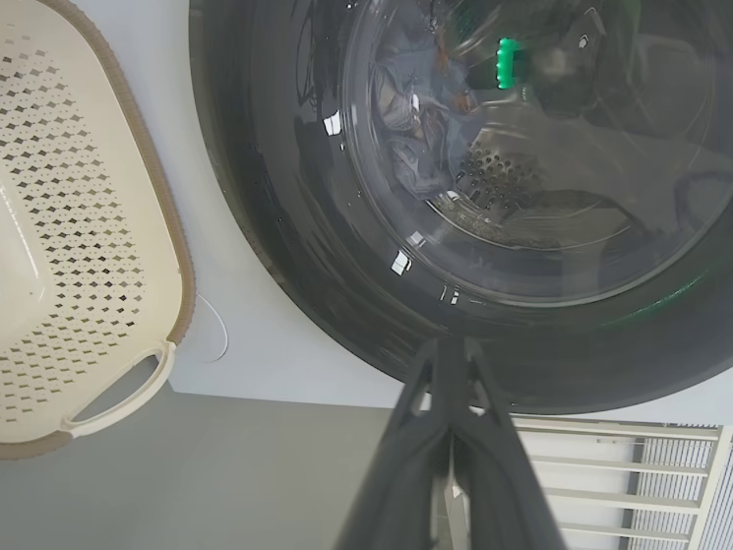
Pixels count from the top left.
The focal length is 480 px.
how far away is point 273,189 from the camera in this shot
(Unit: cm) Somewhere near 37.0 centimeters.
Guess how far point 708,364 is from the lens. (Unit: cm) About 32.2 centimeters from the camera.
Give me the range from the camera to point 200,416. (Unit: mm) The depth is 682 millimeters.
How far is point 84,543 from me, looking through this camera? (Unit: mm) Somewhere near 521 millimeters.
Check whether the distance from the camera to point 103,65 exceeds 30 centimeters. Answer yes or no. Yes.
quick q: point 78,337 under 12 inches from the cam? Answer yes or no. No.
